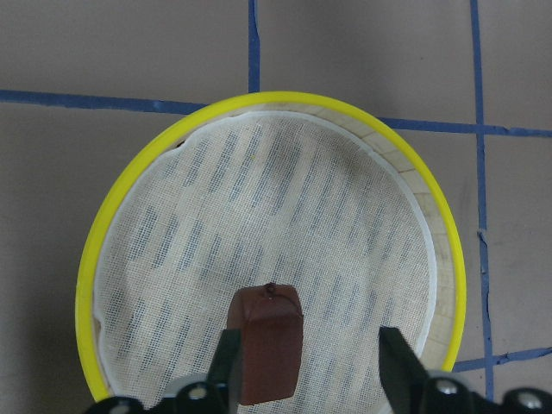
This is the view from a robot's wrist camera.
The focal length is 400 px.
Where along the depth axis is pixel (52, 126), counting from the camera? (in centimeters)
29 centimetres
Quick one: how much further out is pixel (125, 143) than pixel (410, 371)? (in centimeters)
18 centimetres
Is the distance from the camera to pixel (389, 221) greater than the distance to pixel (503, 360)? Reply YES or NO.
NO
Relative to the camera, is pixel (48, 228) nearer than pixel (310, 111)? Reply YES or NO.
NO
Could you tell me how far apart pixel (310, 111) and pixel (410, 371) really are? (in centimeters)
16 centimetres
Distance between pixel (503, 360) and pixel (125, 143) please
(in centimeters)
42 centimetres
